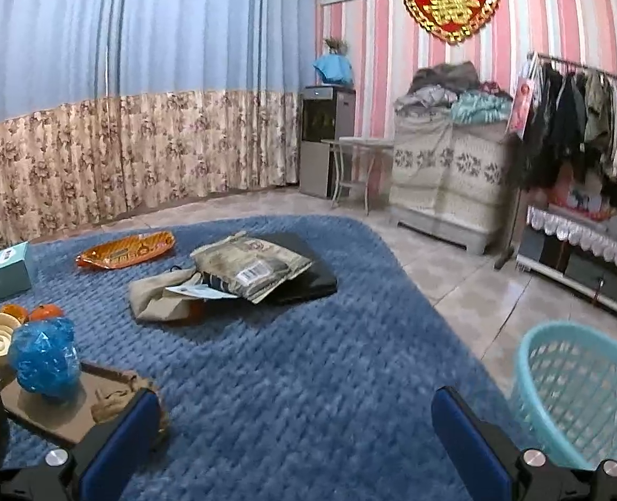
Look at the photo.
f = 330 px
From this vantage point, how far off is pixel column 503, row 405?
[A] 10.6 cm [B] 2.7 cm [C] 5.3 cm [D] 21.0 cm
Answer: [D]
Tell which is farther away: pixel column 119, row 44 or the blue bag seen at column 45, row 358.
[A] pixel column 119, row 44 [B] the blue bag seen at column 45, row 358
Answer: [A]
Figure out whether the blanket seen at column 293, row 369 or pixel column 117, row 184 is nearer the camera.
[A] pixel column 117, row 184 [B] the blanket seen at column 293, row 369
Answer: [B]
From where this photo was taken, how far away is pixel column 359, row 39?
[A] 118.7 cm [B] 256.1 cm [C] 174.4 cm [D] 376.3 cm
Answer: [B]
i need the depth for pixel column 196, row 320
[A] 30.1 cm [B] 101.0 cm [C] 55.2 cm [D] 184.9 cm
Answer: [A]
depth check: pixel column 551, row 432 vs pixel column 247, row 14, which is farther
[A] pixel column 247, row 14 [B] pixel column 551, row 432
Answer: [A]
